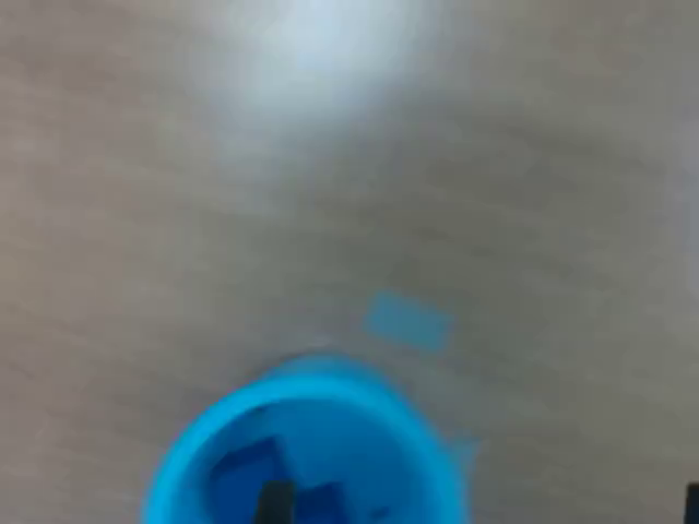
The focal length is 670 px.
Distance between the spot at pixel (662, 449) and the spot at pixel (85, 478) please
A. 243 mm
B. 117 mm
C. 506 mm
A

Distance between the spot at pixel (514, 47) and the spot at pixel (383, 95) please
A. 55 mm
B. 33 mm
A

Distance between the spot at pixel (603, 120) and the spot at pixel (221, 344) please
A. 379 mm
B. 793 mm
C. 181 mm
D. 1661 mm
C

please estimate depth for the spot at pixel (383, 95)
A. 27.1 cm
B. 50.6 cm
A

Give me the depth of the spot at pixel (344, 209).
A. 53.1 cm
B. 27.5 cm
B

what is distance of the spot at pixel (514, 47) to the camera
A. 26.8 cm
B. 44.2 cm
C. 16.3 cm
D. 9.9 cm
A

